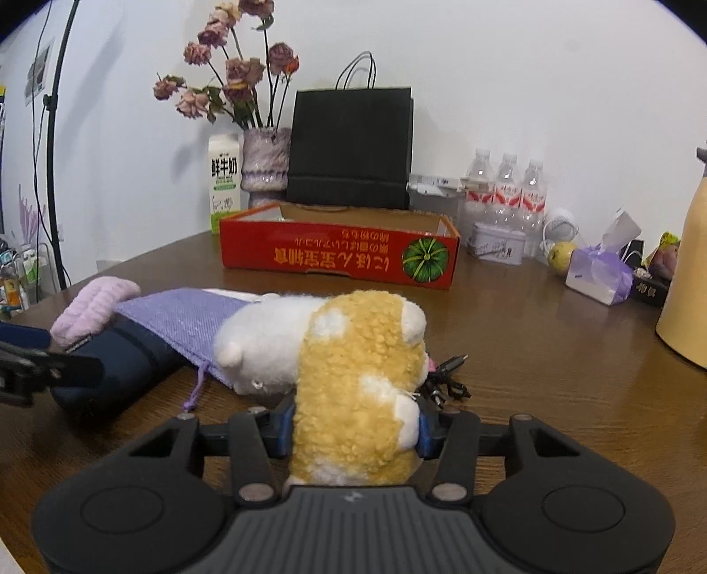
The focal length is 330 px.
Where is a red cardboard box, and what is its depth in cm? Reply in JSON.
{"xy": [408, 247], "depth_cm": 39.7}
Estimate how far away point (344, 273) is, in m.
0.43
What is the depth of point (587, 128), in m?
0.52
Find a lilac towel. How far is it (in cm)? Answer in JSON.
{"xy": [89, 311], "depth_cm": 22.1}
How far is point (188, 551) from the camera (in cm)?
3.7
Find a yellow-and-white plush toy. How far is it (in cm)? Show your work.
Pixel: (362, 353)
Endpoints: (297, 385), (413, 396)
Apparent span = √((413 − 297)² + (396 − 385)²) = 117 px
Real span ≈ 4.3 cm
Distance from the camera = focal length × real span ÷ apparent span = 330 × 4.3 ÷ 117 = 12.1 cm
